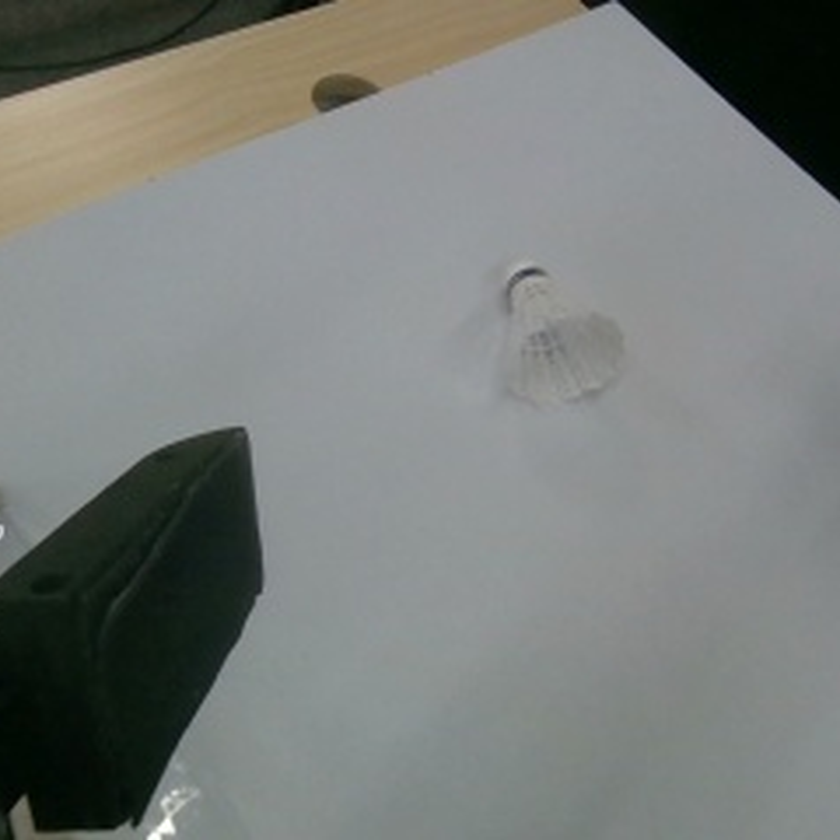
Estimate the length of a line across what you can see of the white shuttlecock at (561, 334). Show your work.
Real size ≈ 5.8 cm
Endpoints: (512, 334), (621, 334)
Apparent size = 621 - 512 = 109 px
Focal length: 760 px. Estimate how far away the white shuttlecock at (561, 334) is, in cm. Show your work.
Distance = focal length · real size / apparent size = 760 · 5.8 / 109 = 40.4 cm
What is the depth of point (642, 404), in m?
0.42
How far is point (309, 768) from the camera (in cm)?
29.6
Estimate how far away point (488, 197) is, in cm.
46.3
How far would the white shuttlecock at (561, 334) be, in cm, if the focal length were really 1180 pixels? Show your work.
Distance = focal length · real size / apparent size = 1180 · 5.8 / 109 = 62.8 cm
